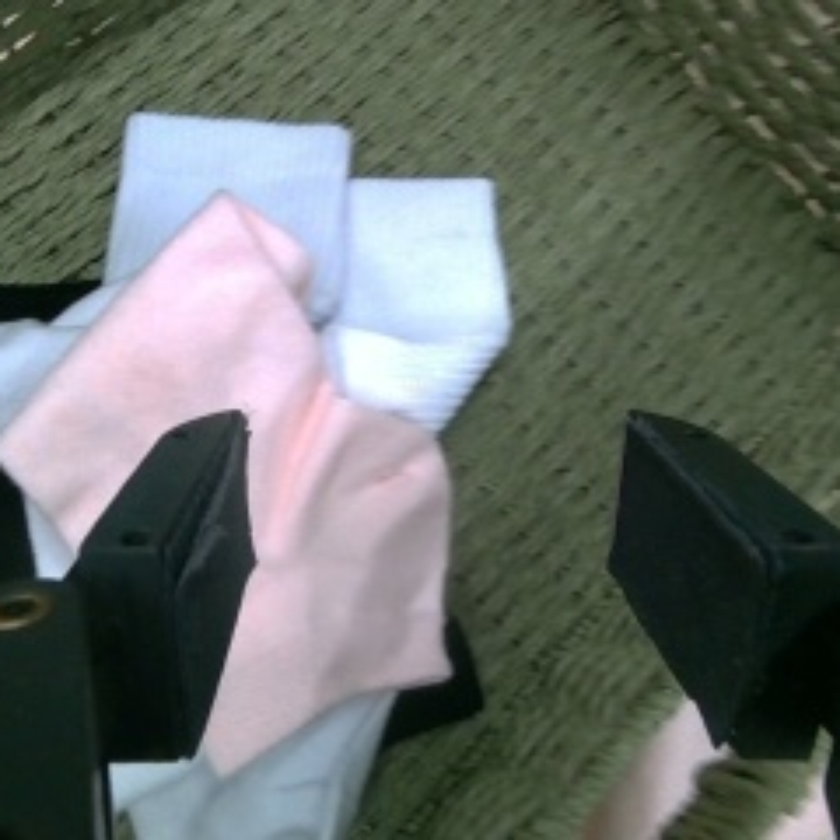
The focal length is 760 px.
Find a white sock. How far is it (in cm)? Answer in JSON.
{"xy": [418, 327], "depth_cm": 23.1}
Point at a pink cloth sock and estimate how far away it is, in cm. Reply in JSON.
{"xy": [197, 348], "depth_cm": 18.0}
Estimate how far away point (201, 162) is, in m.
0.23
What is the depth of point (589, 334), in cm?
25.3
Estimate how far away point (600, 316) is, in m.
0.26
